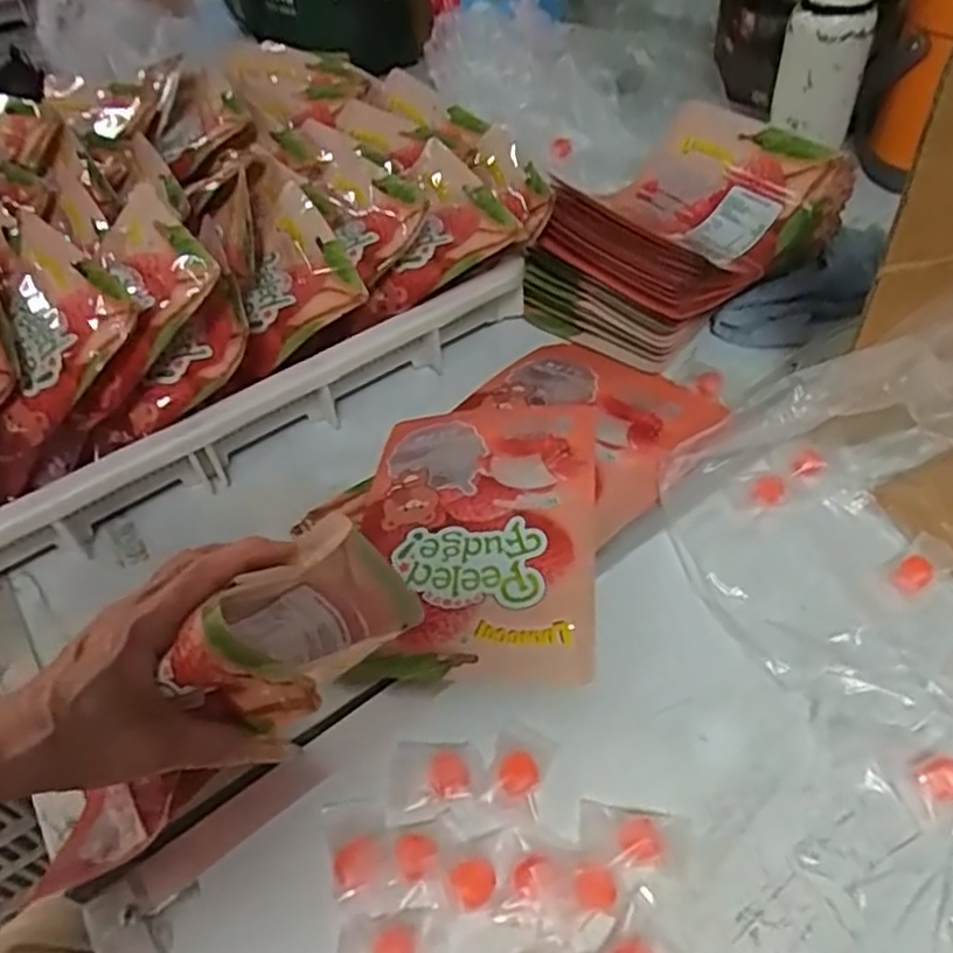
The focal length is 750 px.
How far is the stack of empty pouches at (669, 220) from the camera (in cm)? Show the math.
Endpoints: (544, 330), (802, 136)
True size: about 26.8 cm
Size in the image = sqrt((802 - 544)^2 + (330 - 136)^2) = 323 px
Depth = focal length * true size / size in the image = 750 * 26.8 / 323 = 62.2 cm
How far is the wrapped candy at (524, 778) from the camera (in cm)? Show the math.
Endpoints: (530, 728), (505, 816)
True size: about 4.8 cm
Size in the image = sqrt((530 - 505)^2 + (816 - 728)^2) = 91 px
Depth = focal length * true size / size in the image = 750 * 4.8 / 91 = 39.6 cm
